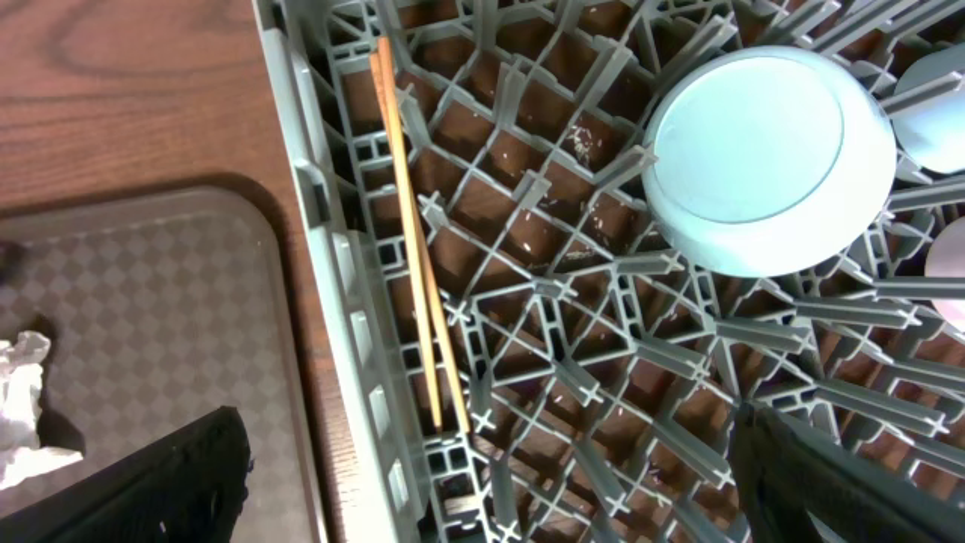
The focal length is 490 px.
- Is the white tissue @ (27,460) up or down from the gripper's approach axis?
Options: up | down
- down
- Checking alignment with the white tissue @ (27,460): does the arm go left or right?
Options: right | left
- left
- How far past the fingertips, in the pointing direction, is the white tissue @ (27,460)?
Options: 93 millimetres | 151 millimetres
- 151 millimetres
